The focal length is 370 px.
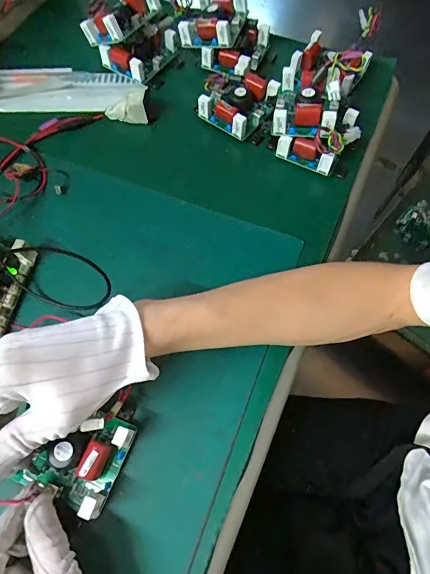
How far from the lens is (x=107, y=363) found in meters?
0.248

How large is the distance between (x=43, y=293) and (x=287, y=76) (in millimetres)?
380

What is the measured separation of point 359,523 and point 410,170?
1121 millimetres

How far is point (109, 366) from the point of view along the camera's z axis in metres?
0.248

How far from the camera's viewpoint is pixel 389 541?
0.448 metres

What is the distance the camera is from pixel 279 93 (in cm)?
46.6

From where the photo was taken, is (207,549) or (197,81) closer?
(207,549)

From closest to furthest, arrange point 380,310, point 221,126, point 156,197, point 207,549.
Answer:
point 207,549 → point 380,310 → point 156,197 → point 221,126

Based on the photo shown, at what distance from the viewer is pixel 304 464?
1.718ft

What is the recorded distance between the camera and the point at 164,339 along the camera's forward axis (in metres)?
0.267

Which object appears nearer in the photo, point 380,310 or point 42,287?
point 380,310

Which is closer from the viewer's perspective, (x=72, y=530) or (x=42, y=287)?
(x=72, y=530)

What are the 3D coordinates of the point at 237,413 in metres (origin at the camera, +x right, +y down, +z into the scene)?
(0.020, 0.115, 0.335)

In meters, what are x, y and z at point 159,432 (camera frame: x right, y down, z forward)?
(-0.049, 0.127, 0.323)

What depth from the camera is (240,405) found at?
0.338 meters

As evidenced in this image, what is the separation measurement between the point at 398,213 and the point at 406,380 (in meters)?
0.714

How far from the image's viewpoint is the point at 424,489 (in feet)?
1.404

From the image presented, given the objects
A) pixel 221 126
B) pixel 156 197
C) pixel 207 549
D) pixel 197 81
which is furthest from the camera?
pixel 197 81

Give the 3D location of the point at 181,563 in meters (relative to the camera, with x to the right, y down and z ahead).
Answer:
(-0.026, 0.213, 0.285)

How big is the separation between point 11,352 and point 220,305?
14.7 centimetres

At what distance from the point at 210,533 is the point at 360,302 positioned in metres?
0.224

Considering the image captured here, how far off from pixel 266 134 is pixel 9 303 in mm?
351

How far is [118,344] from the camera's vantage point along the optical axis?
0.828 feet
